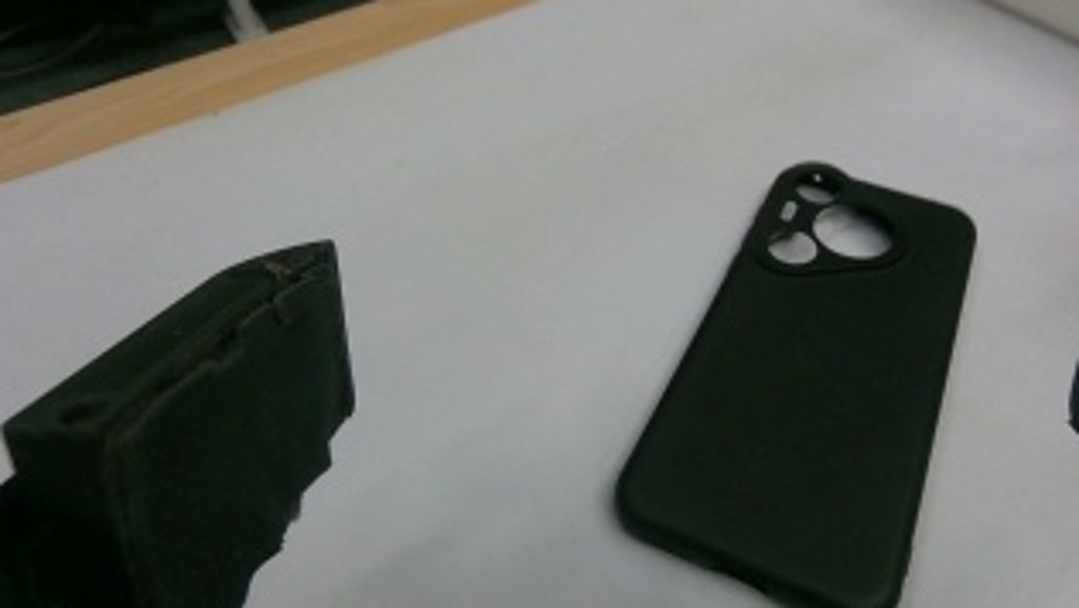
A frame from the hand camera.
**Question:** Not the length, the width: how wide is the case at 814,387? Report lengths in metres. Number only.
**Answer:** 0.075

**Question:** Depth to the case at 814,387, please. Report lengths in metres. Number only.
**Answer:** 0.222

